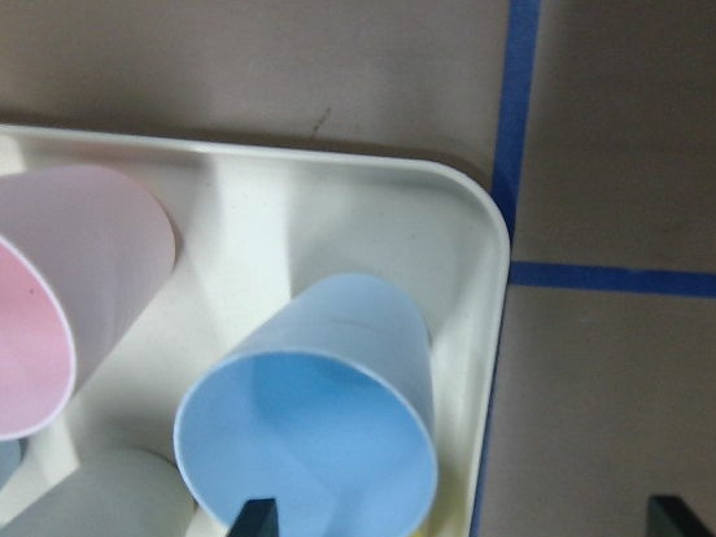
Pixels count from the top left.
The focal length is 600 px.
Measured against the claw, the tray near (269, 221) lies left.
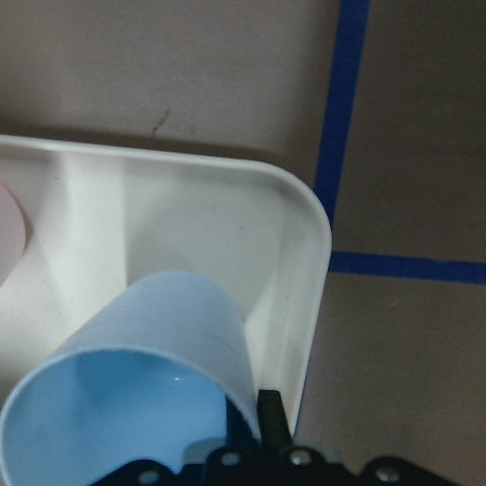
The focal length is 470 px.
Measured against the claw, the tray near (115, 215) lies left.
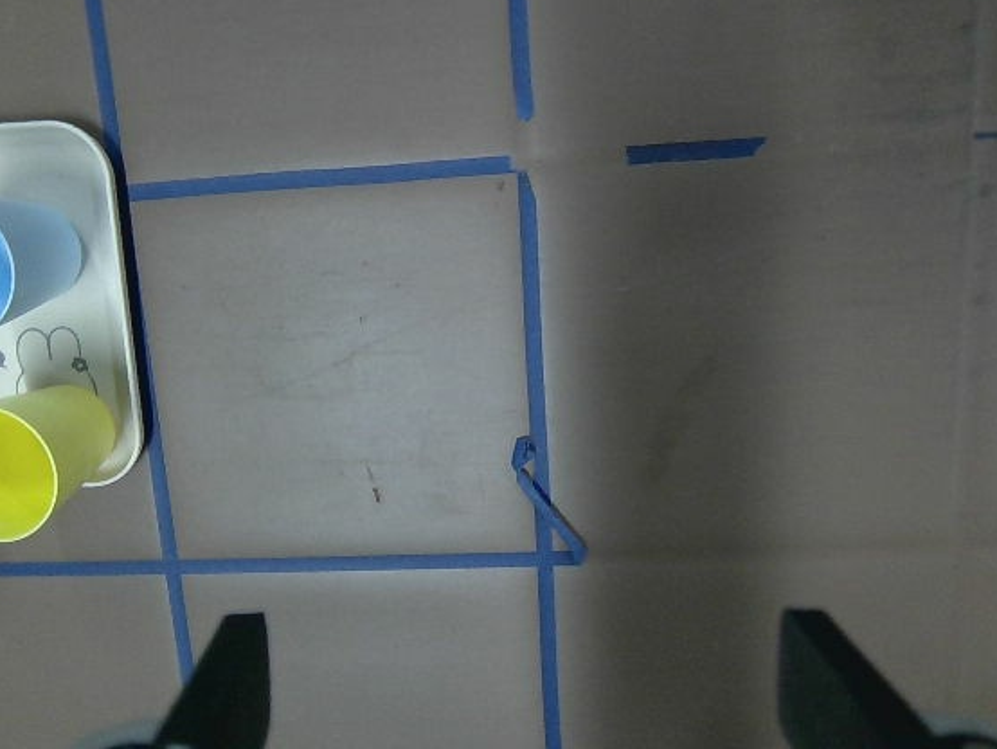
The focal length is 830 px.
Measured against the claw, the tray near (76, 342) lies left.
